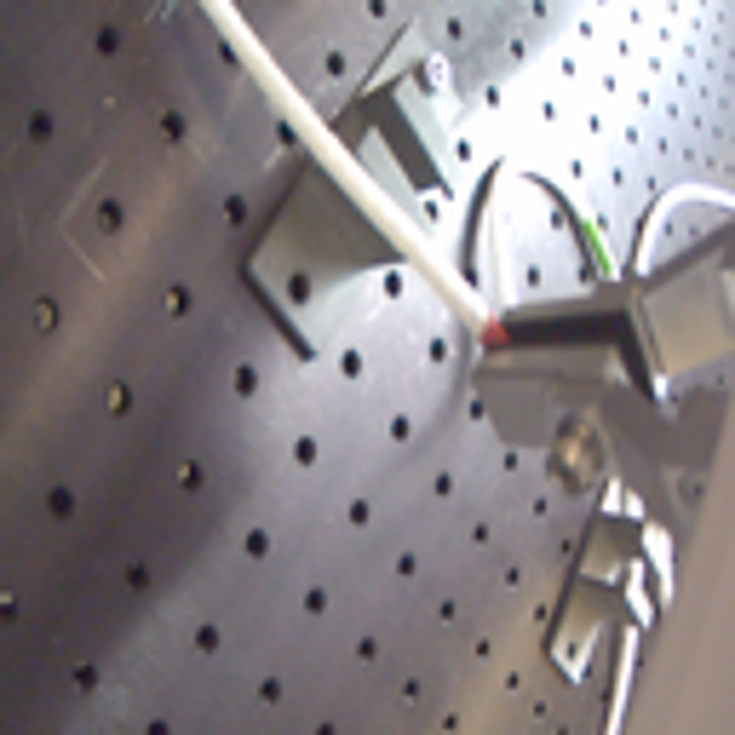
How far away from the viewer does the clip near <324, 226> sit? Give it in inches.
7.4 inches
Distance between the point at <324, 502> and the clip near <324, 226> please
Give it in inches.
2.6 inches
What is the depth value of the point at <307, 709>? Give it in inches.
7.5 inches
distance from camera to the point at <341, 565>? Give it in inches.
7.9 inches
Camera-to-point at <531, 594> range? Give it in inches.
10.1 inches
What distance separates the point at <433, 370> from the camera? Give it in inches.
8.7 inches
